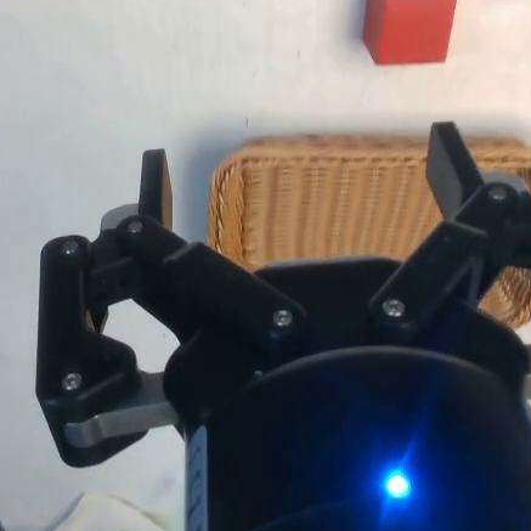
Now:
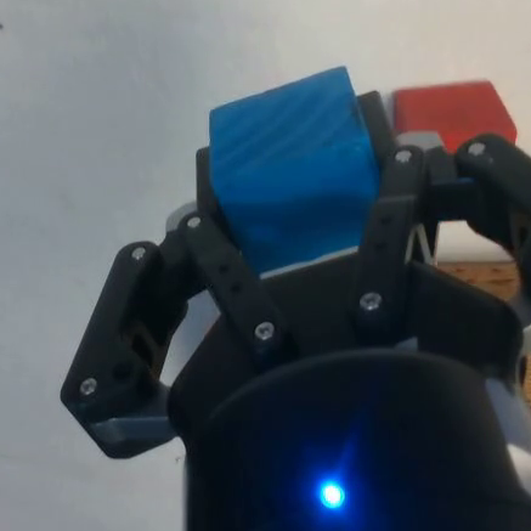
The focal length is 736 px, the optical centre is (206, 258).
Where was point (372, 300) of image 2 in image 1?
moved
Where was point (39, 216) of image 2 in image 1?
[85, 72]
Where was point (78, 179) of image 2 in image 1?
[122, 38]
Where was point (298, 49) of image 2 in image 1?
out of view
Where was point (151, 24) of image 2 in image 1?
out of view
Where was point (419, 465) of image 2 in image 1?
on the gripper
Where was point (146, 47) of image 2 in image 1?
out of view
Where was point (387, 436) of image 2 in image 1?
on the gripper
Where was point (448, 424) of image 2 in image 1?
on the gripper
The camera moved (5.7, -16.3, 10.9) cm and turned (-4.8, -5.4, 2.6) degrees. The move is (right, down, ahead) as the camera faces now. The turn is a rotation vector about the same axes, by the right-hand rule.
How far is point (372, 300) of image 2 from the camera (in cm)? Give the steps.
Match in image 1: it moved, so can't triangulate
Depth by eye ~ 13.7 cm
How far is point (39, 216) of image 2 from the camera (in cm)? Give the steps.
Match in image 1: (85, 72)
Lens distortion: small
Corrected for the turn = (85, 72) rotated by (4.8, 5.4, -2.6) degrees = (143, 12)
Shift in y = 12 - 216 = -204 px
Pixels from centre = 12 - 258 = -246 px
Depth = (focal length * move down - pixels from centre * move ahead) / shift = (736 * (-16.3) - (-246) * 10.9) / (-204) = (-11996.8 - (-2681.4)) / (-204) = -9315.4 / (-204) = 45.7 cm
